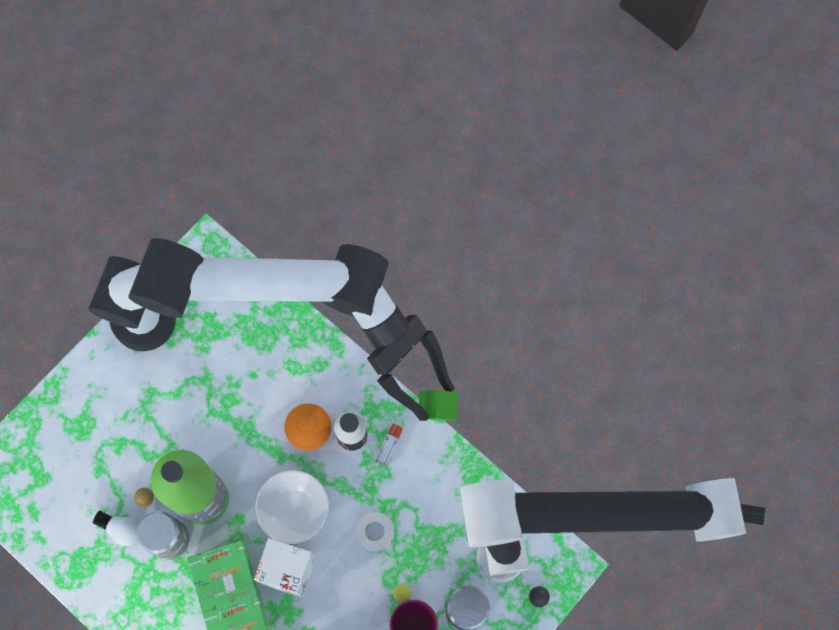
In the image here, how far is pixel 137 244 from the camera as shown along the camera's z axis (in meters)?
3.284

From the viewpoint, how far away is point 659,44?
11.283 feet

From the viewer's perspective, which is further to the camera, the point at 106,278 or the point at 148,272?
the point at 106,278

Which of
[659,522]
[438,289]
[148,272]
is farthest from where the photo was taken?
[438,289]

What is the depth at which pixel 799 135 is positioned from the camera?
337.7 cm

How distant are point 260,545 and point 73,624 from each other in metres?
1.052

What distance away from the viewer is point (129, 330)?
7.350ft

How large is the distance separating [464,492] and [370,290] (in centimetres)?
61.3

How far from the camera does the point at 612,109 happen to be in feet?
11.124

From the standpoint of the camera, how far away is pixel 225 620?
210.1 cm

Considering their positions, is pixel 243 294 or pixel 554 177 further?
pixel 554 177

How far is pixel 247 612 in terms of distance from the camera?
2.104 m

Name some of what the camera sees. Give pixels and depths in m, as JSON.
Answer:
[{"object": "can", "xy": [162, 535], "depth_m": 2.079}, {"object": "bottle", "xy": [351, 431], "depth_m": 2.110}]

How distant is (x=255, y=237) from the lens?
329.1 centimetres

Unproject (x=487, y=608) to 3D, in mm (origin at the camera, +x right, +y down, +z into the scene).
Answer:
(104, 453, 2055)

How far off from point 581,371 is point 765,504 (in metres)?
0.531

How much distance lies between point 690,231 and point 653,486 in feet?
2.112

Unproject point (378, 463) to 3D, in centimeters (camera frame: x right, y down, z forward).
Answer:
(-6.9, 24.8, 222.9)
